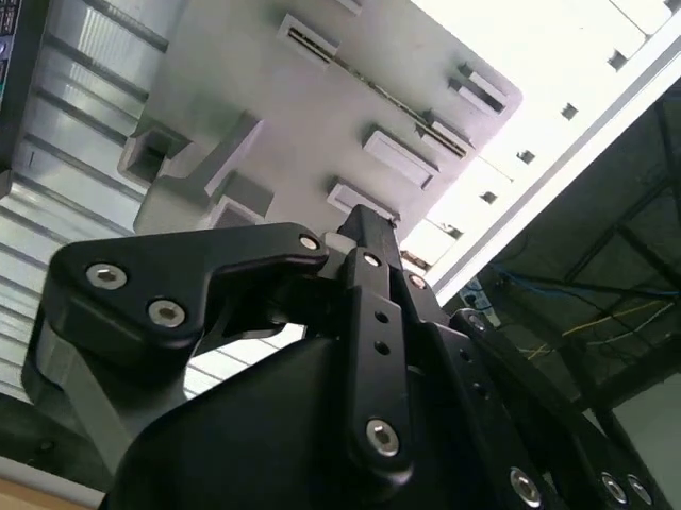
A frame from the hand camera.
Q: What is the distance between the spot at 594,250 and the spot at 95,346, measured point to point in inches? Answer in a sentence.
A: That's roughly 56.7 inches.
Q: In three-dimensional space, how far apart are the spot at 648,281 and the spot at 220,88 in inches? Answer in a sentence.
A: That's roughly 58.7 inches.
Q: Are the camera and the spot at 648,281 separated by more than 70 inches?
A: No
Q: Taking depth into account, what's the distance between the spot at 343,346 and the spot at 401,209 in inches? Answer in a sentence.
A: They're about 10.0 inches apart.
